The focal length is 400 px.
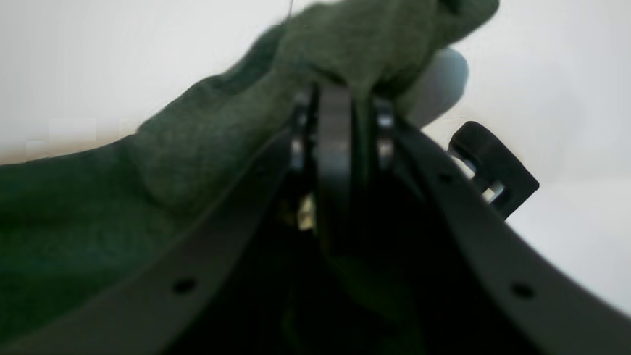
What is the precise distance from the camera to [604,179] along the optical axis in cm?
17.3

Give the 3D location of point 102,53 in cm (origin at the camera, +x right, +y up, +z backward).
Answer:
(-11.3, 6.7, -21.9)

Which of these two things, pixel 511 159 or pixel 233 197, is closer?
pixel 233 197

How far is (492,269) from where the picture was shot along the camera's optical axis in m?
0.06

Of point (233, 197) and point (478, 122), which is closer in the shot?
point (233, 197)

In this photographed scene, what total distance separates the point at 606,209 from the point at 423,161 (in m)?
0.14

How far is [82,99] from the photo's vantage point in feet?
0.73

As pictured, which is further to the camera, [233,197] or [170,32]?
[170,32]

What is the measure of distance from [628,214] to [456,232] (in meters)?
0.16

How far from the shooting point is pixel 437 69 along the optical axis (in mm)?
186

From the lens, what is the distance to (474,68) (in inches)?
7.18

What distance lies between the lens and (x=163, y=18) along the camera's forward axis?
0.21 meters

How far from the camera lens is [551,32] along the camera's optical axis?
0.17m

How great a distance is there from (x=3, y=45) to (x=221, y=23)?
0.415 ft

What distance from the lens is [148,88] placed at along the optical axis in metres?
0.21

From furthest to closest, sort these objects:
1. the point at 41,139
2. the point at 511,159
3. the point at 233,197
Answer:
the point at 41,139
the point at 511,159
the point at 233,197

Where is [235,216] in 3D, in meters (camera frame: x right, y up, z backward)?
(-0.015, -0.007, -0.076)

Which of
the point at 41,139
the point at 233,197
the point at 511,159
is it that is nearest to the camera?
the point at 233,197

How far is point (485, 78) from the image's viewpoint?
182mm

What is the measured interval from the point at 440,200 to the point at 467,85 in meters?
0.13

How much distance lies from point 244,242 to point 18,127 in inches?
8.76

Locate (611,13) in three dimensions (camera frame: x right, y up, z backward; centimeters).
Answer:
(14.0, 7.7, -17.0)
